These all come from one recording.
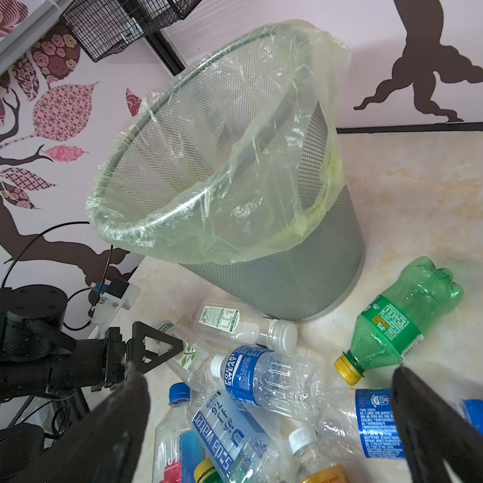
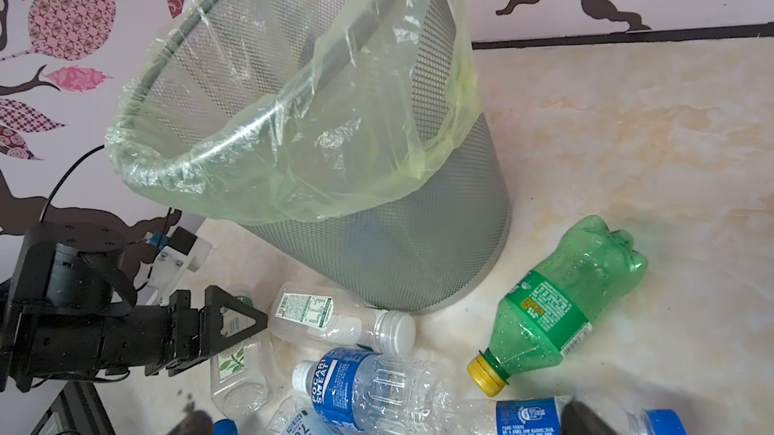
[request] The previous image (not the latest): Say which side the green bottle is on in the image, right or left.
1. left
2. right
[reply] 2.
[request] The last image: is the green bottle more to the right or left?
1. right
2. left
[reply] 1.
